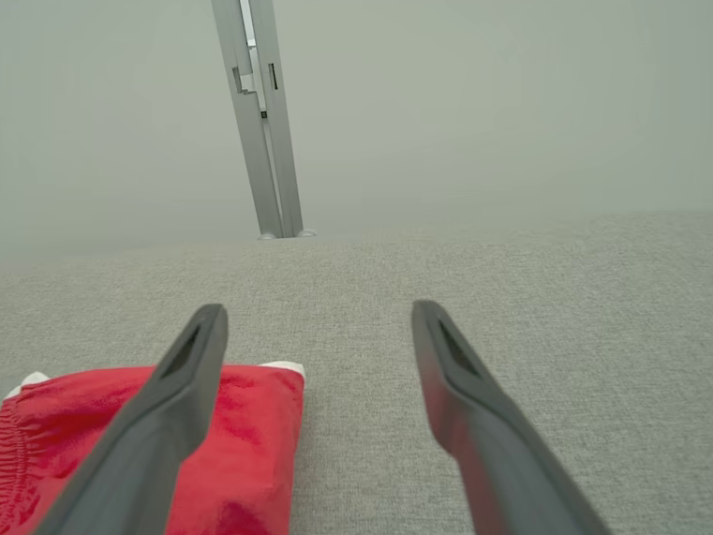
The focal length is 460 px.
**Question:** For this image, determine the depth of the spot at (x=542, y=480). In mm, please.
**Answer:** 67

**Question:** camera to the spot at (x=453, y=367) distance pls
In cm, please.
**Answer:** 8.9

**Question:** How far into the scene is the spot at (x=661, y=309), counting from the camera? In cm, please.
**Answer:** 31.8

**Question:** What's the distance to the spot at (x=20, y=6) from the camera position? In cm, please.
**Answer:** 61.1

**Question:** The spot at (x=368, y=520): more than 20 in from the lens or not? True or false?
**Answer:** false

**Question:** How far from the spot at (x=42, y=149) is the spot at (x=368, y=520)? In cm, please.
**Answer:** 79.8

